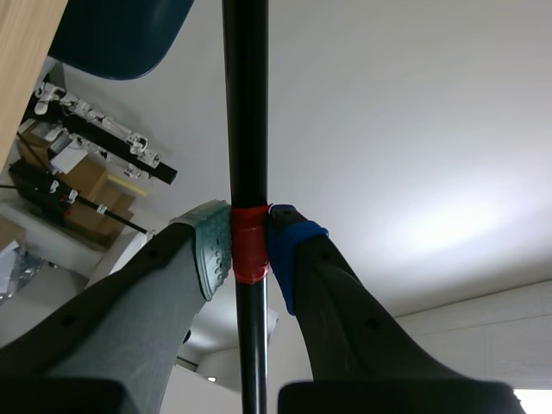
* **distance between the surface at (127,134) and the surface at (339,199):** 1.10 m
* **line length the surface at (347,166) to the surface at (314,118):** 0.27 m
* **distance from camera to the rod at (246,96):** 0.10 m
